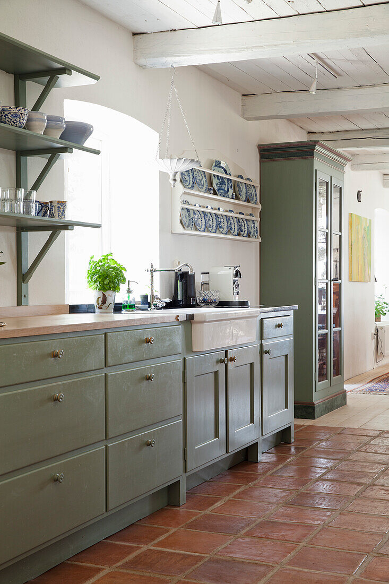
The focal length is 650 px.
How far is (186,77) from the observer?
4.47 m

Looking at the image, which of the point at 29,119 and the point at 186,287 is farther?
the point at 186,287

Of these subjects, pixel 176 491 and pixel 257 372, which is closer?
pixel 176 491

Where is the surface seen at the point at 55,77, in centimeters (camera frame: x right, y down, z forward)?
(-63, -98, 295)

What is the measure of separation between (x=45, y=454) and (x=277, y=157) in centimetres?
393

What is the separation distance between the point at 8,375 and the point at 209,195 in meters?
2.76

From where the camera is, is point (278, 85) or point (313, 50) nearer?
point (313, 50)

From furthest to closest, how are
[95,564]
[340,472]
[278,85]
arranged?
[278,85] → [340,472] → [95,564]

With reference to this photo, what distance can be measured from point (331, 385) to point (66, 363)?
3.81 meters

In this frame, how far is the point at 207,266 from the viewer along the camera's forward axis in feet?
15.6

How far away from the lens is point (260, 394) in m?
3.92

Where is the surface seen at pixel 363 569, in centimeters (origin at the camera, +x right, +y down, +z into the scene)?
(61, 101, 235)

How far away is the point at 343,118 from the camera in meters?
6.12

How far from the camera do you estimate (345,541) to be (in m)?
2.62

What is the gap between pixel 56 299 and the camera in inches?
126

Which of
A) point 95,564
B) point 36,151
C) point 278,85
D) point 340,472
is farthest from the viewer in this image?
point 278,85

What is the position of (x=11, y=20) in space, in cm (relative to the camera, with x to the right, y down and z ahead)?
(-82, -123, 292)

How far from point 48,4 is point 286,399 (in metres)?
2.77

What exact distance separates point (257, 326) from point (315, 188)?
1.95 m

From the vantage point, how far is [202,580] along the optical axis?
227cm

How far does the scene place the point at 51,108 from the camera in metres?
3.17

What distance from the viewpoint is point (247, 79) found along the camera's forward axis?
16.2ft

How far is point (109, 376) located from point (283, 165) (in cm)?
345
